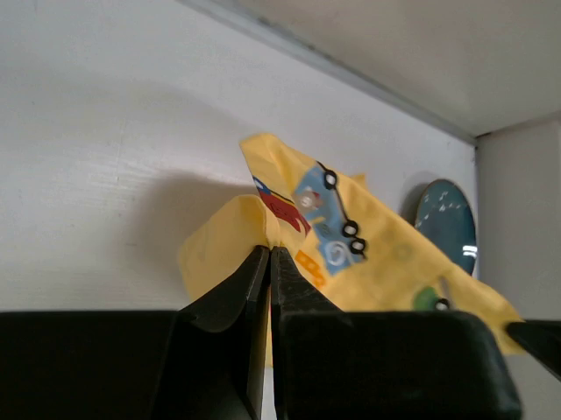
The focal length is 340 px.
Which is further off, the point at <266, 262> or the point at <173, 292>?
The point at <173, 292>.

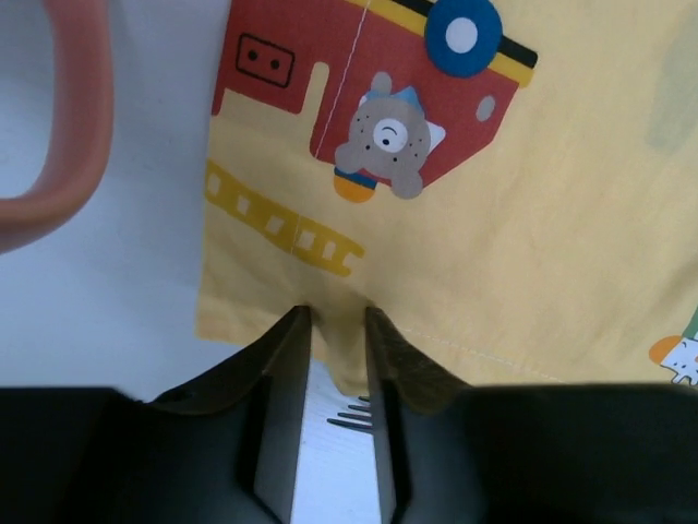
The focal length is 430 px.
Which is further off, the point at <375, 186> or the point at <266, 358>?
The point at <375, 186>.

